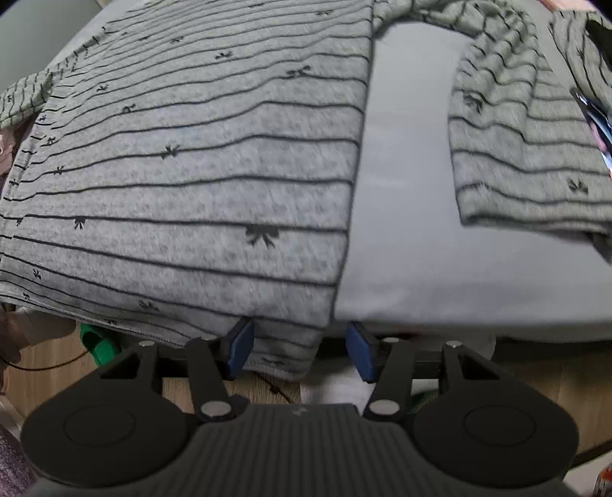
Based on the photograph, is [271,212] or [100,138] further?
[100,138]

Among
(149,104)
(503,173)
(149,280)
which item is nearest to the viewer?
(503,173)

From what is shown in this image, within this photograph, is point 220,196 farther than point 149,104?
No

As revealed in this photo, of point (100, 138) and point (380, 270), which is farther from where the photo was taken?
point (100, 138)

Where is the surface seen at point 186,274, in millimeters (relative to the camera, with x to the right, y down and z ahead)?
(-71, 11, 161)

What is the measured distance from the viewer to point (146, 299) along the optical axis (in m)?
0.172

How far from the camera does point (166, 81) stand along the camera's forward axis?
0.217m

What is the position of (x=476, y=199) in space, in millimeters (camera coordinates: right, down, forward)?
(91, -30, 131)

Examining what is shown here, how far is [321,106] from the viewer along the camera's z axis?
16.6 cm

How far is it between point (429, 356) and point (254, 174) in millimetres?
132

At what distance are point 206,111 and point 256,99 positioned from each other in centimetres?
4.3

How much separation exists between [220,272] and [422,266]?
11.0 cm

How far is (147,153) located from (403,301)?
20.8cm

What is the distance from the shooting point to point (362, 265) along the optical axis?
14.5cm

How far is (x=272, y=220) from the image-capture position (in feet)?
0.504

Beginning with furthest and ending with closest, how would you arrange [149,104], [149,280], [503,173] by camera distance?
[149,104] → [149,280] → [503,173]

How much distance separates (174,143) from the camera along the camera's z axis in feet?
0.608

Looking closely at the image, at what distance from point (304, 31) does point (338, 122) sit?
13.4 cm

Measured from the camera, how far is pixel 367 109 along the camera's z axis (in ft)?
0.546

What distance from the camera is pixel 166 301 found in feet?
0.552

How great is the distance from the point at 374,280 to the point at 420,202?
50 mm

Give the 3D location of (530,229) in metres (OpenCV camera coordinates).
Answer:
(0.132, -0.015, 0.128)

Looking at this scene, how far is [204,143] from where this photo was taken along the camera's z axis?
7.05 inches
